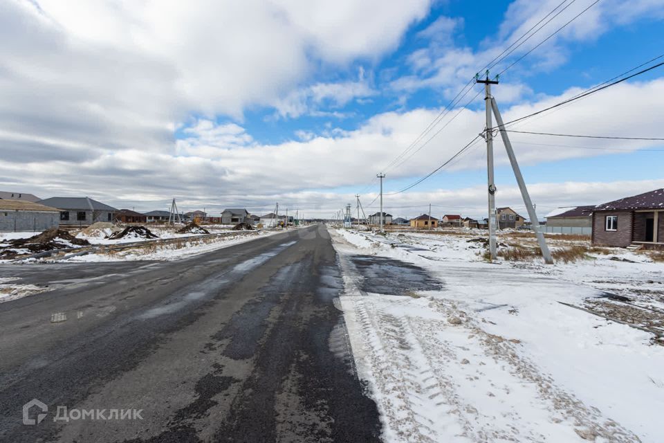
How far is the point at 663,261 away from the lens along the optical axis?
1466 centimetres

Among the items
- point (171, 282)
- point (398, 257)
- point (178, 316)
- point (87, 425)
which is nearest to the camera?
point (87, 425)

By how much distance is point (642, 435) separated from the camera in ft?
8.94

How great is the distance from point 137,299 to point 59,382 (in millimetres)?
3915

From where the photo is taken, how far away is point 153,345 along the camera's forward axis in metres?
4.41

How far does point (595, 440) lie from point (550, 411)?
410 mm

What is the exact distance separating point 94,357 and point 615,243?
31716 mm

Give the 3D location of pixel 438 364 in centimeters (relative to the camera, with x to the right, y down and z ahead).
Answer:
(136, 182, 390)

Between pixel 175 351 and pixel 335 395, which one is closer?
pixel 335 395

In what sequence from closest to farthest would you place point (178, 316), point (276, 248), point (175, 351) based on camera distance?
1. point (175, 351)
2. point (178, 316)
3. point (276, 248)

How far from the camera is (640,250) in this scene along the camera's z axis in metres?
19.8

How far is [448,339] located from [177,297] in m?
6.00

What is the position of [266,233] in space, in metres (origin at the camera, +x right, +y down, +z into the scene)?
(-10.48, 1.94, 49.00)

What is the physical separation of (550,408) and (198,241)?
27.9 m

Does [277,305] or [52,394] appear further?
[277,305]

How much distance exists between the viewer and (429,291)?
8133mm

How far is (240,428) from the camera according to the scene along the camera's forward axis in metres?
2.63

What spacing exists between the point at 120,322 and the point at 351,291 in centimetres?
510

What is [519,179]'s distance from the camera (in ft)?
46.9

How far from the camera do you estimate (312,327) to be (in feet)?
17.3

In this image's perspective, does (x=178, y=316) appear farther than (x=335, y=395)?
Yes

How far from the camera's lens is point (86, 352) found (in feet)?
13.5

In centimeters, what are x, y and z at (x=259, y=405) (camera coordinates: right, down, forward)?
(-70, 179, 296)
